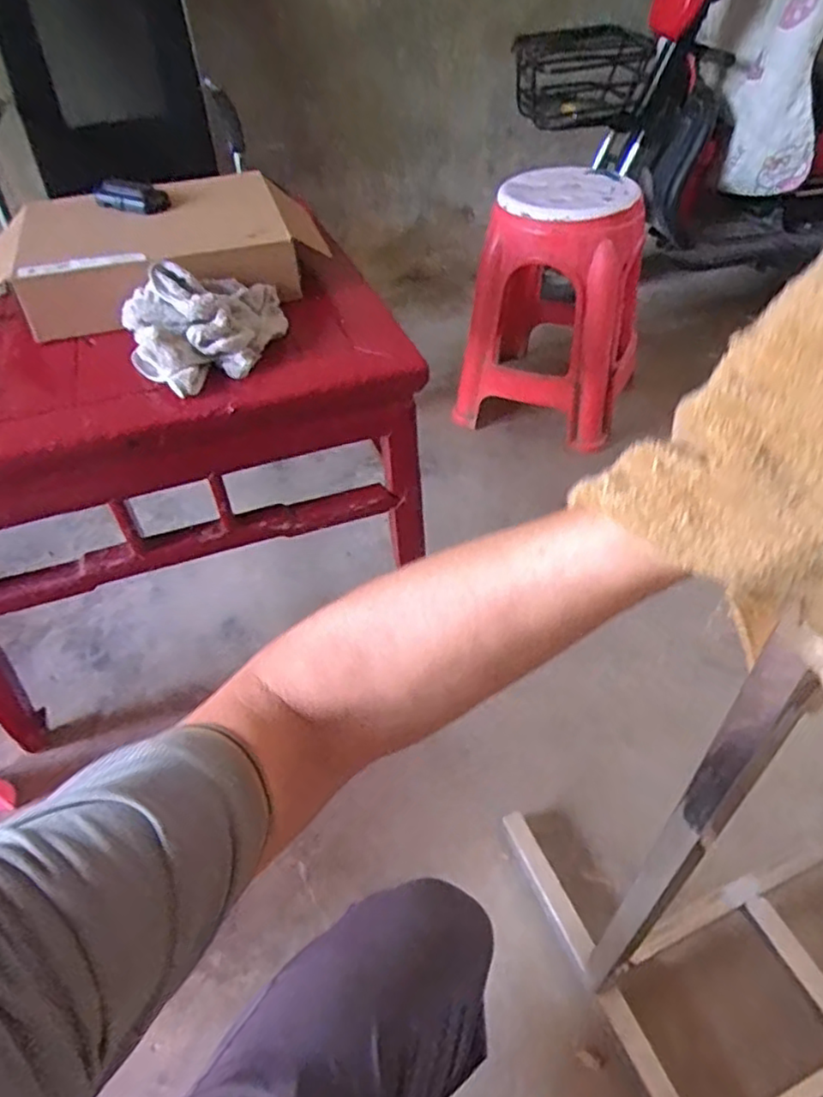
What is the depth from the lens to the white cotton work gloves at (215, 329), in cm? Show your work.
Edges: (121, 323), (288, 323)
Real size parallel to the image plane ~ 20.5 cm
Size in pixels = 288 - 121 = 167 px
Focal length ~ 660 px
Depth = focal length * real size / size in pixels = 660 * 20.5 / 167 = 81.0 cm
